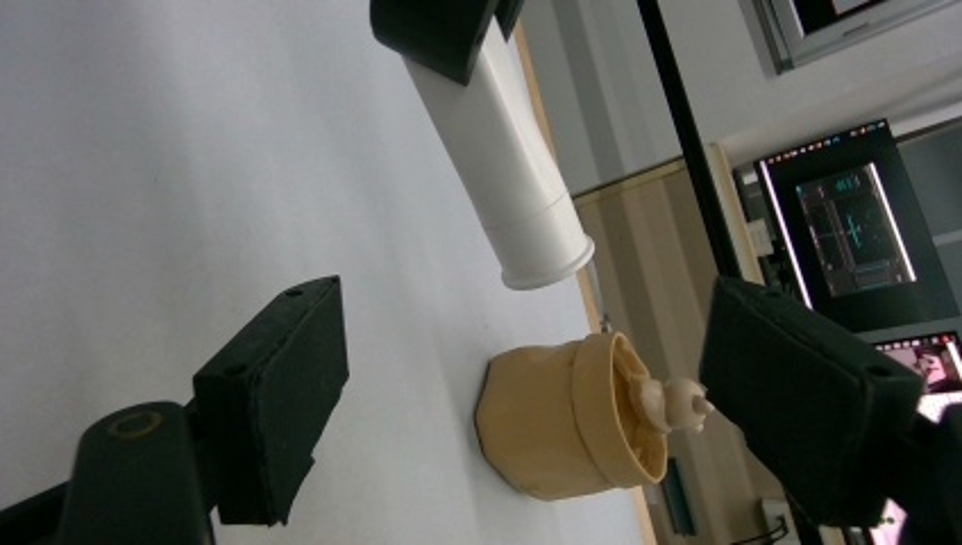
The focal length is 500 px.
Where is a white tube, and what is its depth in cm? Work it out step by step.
Location: (482, 116)
Endpoints: (469, 84), (554, 280)
Size in the image = sqrt((554 - 469)**2 + (280 - 84)**2) = 214 px
Actual size ~ 5.1 cm
Distance from the camera = focal length * actual size / size in the image = 500 * 5.1 / 214 = 11.9 cm
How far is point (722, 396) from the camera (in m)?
0.09
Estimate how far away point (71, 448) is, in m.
0.11
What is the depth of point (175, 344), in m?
0.14
